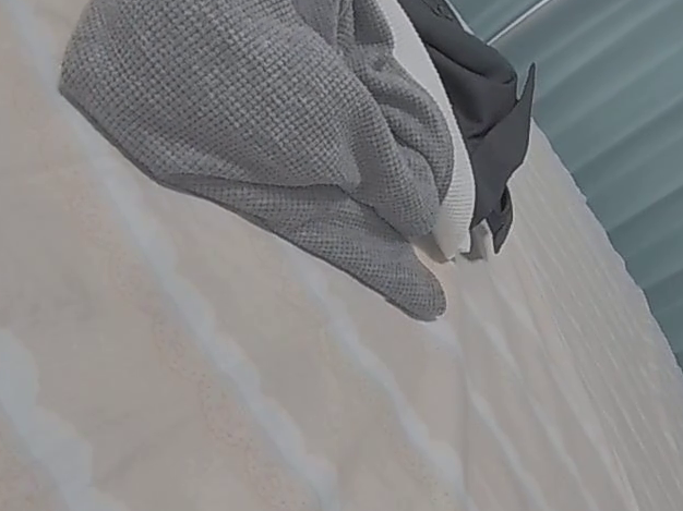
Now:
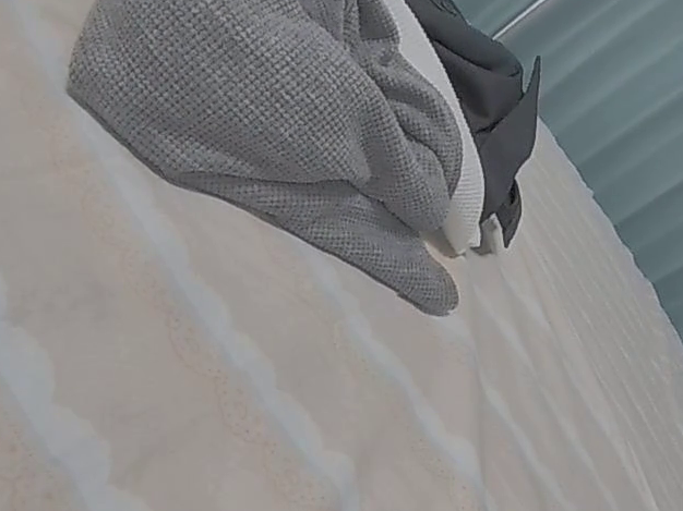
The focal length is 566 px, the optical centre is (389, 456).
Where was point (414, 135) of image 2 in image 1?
[405, 141]
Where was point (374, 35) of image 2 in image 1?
[369, 39]
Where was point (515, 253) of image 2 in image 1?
[505, 259]
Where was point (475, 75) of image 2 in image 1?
[469, 81]
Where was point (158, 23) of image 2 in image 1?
[151, 24]
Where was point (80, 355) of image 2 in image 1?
[64, 357]
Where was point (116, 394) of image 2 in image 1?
[99, 397]
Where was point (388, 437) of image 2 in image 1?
[372, 443]
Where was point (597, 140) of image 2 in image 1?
[590, 147]
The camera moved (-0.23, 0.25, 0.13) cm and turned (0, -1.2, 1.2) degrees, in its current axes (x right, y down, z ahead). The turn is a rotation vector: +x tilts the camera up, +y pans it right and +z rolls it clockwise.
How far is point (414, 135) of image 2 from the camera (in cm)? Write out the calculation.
In image 1: (405, 141)
Lens distortion: too large to triangulate
Depth ~ 28.2 cm
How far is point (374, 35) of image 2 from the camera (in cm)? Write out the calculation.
In image 1: (369, 39)
Lens distortion: too large to triangulate
Depth ~ 25.6 cm
